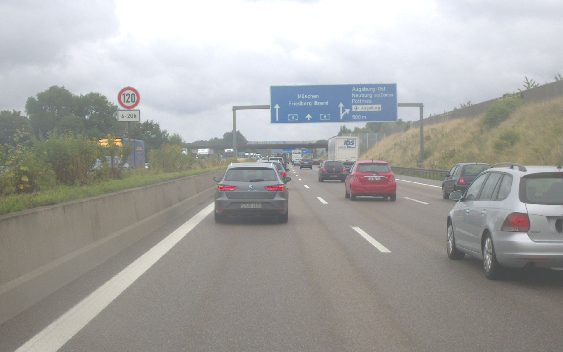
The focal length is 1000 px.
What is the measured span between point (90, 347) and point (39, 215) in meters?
3.06

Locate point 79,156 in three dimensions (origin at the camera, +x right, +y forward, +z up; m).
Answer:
(-4.52, 22.73, 0.35)

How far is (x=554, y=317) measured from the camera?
9.76m

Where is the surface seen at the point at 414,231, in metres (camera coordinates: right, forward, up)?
(2.87, 21.30, -1.24)

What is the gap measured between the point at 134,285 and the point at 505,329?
4813 mm

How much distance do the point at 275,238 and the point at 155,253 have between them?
3.57 m

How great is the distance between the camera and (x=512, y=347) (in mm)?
8181

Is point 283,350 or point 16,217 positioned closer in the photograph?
point 283,350

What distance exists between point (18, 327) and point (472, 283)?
18.9ft

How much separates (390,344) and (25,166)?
10816 millimetres

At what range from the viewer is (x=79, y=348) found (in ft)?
26.3

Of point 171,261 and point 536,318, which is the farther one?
point 171,261

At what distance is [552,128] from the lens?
250 feet

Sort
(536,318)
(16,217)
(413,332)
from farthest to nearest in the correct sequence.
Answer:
(16,217) → (536,318) → (413,332)

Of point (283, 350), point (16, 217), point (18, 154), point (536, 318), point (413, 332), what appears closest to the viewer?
point (283, 350)

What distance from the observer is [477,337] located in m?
8.65

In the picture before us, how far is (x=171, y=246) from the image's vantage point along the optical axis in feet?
56.2

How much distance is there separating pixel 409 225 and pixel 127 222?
8.57 m

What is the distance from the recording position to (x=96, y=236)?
13.8m

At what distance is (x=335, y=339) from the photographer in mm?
8470

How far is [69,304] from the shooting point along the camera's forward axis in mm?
10342

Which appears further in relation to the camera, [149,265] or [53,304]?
[149,265]

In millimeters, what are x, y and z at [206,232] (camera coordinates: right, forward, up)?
(-1506, 20646, -1218)
